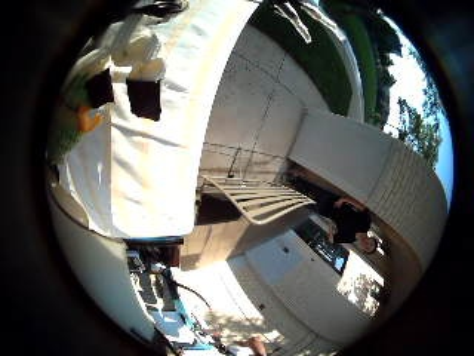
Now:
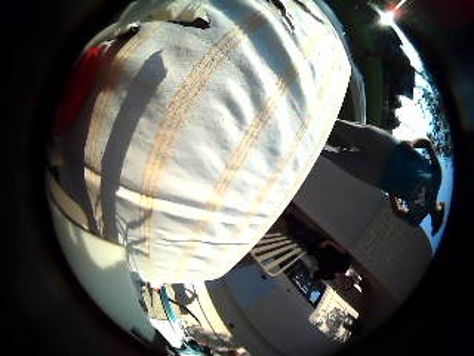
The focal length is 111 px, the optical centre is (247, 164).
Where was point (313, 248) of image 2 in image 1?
[328, 209]
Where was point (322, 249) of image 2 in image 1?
[338, 210]
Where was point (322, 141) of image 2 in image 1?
[236, 15]
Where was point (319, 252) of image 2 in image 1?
[336, 213]
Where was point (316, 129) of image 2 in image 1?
[215, 7]
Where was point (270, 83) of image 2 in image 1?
out of view
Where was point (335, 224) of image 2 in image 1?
[346, 178]
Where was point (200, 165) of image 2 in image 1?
out of view
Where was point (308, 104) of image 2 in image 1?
out of view
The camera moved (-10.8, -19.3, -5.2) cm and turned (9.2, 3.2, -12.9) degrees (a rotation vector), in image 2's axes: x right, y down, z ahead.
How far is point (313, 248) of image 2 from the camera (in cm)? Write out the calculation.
Same point in image 1: (328, 209)
Lens distortion: too large to triangulate
Depth by eye ≈ 115.8 cm
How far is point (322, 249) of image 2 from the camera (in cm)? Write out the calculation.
Same point in image 1: (338, 210)
Lens distortion: too large to triangulate
Depth by eye ≈ 106.5 cm
